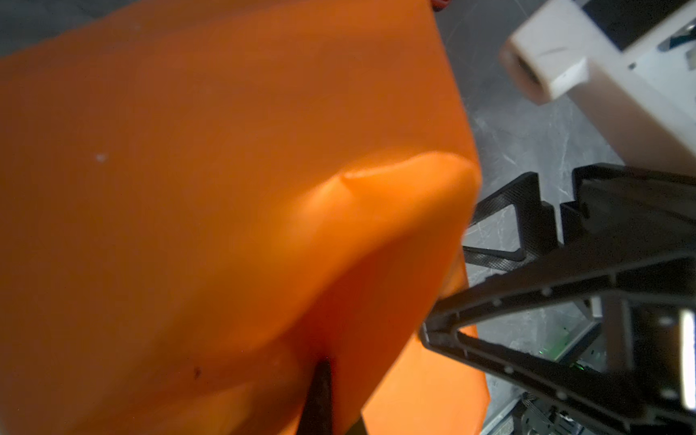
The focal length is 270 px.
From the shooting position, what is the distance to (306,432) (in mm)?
63

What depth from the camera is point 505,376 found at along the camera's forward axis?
97 millimetres

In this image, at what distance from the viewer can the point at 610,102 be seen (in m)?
0.097

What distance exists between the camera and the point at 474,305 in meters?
0.091

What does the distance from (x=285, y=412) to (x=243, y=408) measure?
1.3 cm

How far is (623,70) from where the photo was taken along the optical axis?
9.1cm

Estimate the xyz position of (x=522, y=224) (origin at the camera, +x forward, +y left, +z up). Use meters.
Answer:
(0.178, -0.111, -0.004)

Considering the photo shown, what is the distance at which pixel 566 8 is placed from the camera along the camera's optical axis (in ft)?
0.315

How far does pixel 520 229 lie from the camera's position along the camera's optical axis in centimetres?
17.8

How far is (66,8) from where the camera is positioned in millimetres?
102

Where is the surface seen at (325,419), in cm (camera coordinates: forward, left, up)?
(6.7, 0.6, -4.7)

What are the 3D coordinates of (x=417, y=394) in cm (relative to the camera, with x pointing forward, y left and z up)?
(12.1, -3.0, -7.4)

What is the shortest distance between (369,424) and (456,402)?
0.049 meters

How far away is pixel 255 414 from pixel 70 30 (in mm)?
152

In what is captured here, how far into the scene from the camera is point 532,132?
0.823 ft

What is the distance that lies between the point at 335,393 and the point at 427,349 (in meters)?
0.057

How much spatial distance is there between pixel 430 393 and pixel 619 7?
0.488 ft

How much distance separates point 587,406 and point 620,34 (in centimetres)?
10.7
